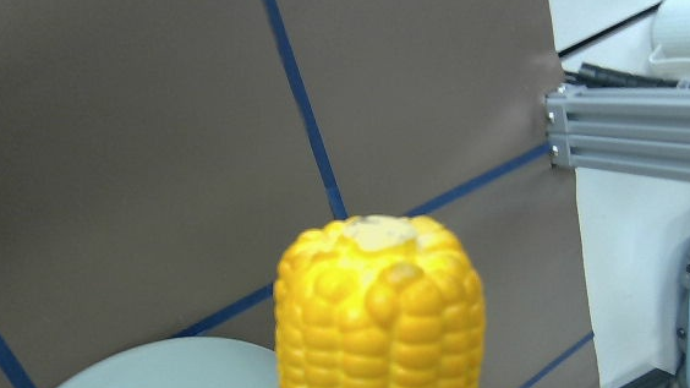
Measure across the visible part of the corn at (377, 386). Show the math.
True span ≈ 4.2 cm
Endpoints: (280, 386), (476, 386)
Span in pixels = 476 - 280 = 196 px
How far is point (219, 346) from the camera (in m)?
0.378
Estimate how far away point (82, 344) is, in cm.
36.2
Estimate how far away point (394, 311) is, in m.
0.105
